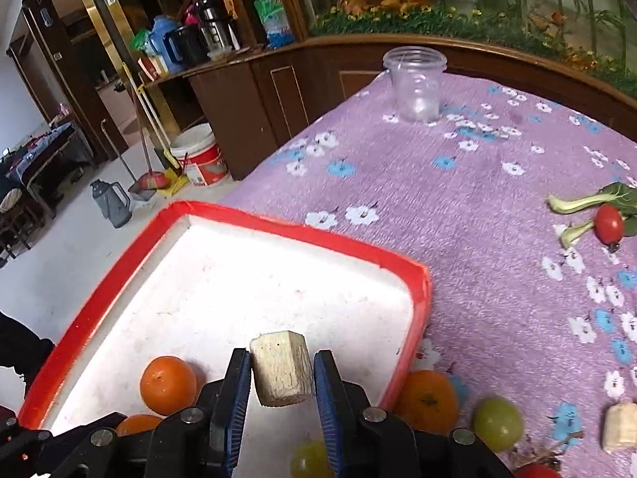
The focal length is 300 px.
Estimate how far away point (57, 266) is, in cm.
190.6
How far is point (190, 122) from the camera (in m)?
1.800
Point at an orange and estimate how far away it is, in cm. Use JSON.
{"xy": [426, 402], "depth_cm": 11.3}
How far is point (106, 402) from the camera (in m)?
0.174
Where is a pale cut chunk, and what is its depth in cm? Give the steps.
Location: (281, 375)
Edges: (276, 332), (288, 405)
Size in the image = √((288 − 276)² + (405 − 332)²) = 74 px
True size ≈ 3.0 cm
Depth = focal length × true size ÷ size in the image = 300 × 3.0 ÷ 74 = 12.2 cm
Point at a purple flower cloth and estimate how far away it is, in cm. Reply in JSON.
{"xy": [493, 237], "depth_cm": 18.3}
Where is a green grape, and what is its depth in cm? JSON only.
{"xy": [311, 468], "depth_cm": 11.5}
